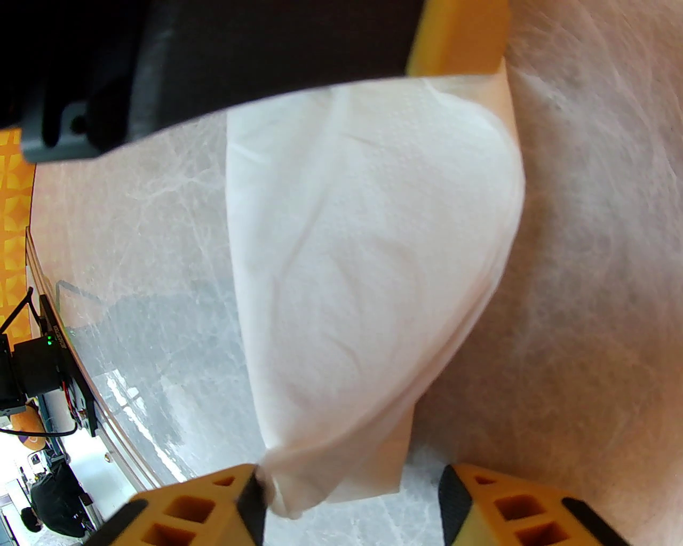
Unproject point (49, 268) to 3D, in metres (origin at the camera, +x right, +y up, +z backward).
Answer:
(-0.335, 0.031, -0.291)

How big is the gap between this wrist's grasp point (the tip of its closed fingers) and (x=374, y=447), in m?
0.009

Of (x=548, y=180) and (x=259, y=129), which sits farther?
(x=259, y=129)

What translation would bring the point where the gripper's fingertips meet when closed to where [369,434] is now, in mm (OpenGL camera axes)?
(4, 11, -2)

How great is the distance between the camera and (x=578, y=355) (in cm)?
6.9

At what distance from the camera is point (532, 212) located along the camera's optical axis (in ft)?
0.229

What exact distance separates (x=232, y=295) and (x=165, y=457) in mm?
141

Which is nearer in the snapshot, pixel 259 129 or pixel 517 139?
pixel 517 139

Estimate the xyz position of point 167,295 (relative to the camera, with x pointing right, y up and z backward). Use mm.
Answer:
(-80, 0, -145)

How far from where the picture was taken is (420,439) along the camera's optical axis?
93 millimetres

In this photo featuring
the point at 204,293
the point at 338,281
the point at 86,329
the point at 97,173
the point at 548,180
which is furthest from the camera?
the point at 86,329

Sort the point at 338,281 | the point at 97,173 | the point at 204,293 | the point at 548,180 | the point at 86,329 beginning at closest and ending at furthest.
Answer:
the point at 548,180 → the point at 338,281 → the point at 204,293 → the point at 97,173 → the point at 86,329

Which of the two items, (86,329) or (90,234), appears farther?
(86,329)

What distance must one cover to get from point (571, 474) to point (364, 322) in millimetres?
72

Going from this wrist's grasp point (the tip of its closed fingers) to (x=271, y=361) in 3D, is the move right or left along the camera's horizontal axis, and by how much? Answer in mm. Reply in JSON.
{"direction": "left", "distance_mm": 26}

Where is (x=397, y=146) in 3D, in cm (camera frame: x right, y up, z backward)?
(1.2, 3.5, -7.9)

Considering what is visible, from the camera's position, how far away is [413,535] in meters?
0.100

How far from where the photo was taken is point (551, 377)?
0.239 feet

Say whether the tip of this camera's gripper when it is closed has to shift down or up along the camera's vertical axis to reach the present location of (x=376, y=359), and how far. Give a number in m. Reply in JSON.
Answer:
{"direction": "up", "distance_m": 0.032}

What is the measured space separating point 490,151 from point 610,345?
52 mm

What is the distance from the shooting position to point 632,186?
5.6 centimetres

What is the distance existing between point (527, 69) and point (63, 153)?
0.306ft

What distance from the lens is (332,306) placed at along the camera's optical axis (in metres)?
0.095

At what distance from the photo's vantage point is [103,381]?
0.223 metres

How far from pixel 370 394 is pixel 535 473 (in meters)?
0.052

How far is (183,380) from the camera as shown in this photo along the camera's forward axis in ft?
0.492
